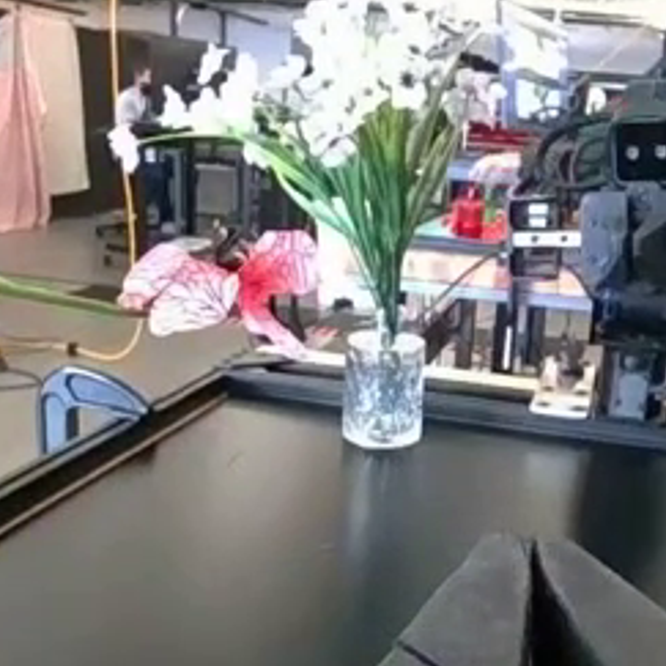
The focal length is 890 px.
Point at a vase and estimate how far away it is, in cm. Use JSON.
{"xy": [382, 365], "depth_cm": 68.4}
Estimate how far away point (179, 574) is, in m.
0.491
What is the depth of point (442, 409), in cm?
78.3
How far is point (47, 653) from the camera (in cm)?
41.2
